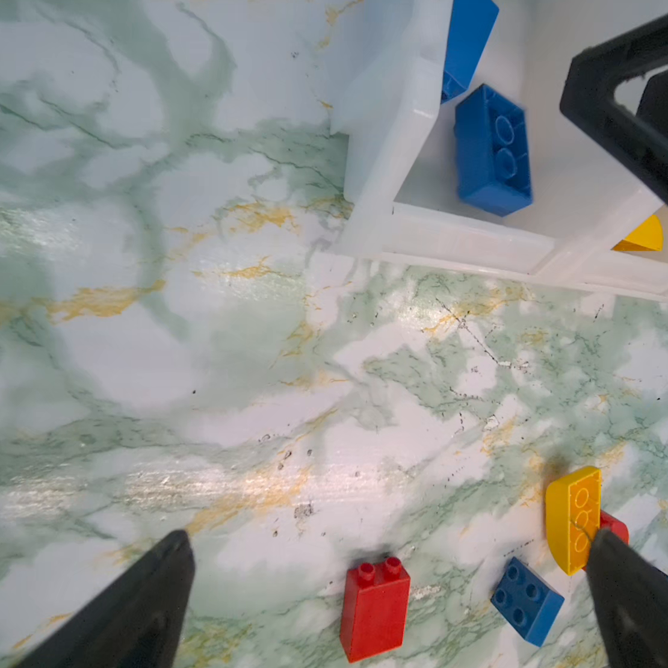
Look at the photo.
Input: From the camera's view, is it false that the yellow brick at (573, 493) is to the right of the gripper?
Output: No.
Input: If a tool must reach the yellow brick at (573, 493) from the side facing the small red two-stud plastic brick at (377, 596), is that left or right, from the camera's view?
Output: Left.
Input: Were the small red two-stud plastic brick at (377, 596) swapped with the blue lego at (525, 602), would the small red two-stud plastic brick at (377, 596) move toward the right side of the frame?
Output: Yes.
